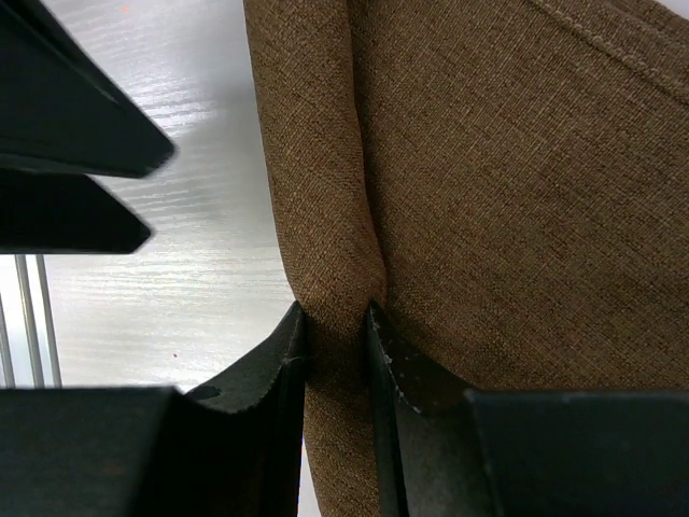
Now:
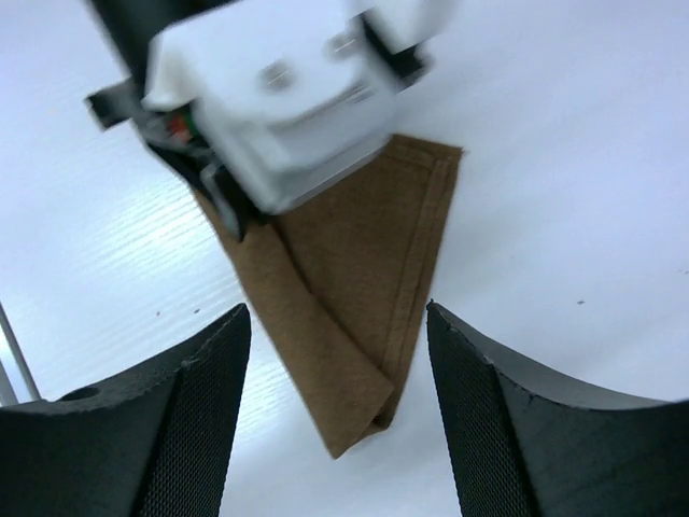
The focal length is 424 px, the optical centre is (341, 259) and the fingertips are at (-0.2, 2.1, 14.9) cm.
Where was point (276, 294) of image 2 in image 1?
[325, 444]
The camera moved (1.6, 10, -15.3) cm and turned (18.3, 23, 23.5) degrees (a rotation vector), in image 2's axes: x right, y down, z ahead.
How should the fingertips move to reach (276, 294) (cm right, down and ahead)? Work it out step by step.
Same point in image 1: (325, 444)
Lens distortion: small
Corrected for the turn = (325, 444) rotated by (-18.3, -23, -23.5) degrees = (258, 686)
Parallax in y = 686 − 294 = 392 px
Pixels from centre = 686 − 259 = 427 px
Depth = (focal length × move down − pixels from centre × move ahead) / parallax = (424 × 10 − 427 × (-15.3)) / 392 = (4240 − (-6533.1)) / 392 = 10773.1 / 392 = 27.5 cm
Right of the camera = (x − centre x) × depth / focal length = (276 − 341) × 27.5 / 424 = -4.2 cm
Down from the camera = (y − centre y) × depth / focal length = (294 − 259) × 27.5 / 424 = 2.3 cm
From the fingertips = (right, down, depth) − fingertips = (-4.2, 2.3, 27.5) − (-0.2, 2.1, 14.9) = (-4.0, 0.2, 12.6) cm
Would the fingertips close on that exact spot? no
